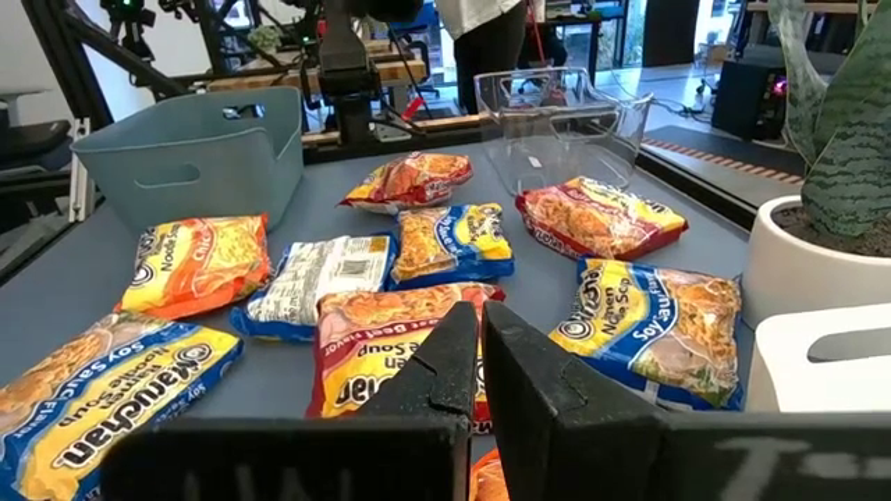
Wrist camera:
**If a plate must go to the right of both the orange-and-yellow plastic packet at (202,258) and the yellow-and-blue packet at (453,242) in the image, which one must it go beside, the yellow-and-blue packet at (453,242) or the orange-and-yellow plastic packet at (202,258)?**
the yellow-and-blue packet

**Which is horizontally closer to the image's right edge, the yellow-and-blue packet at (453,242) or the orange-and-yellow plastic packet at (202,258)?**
the yellow-and-blue packet

